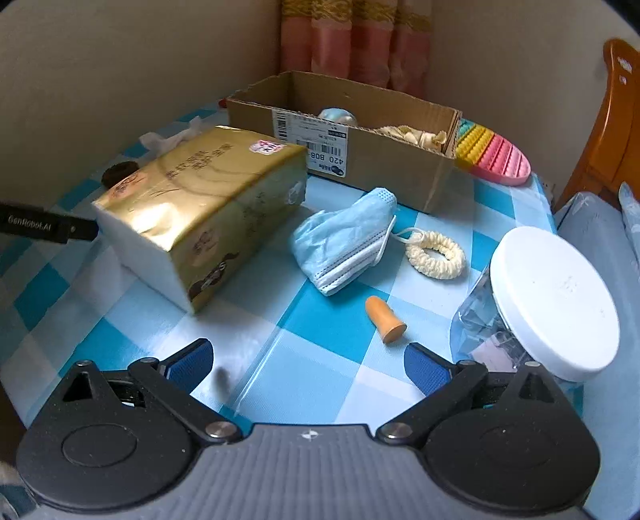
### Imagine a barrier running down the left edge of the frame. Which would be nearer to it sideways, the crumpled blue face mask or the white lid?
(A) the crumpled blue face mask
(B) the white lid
(A)

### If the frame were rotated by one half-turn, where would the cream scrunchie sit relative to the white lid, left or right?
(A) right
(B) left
(A)

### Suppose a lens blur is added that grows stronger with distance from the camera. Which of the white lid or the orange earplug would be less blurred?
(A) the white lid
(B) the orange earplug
(A)

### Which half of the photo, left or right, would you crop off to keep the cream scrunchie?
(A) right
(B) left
(B)

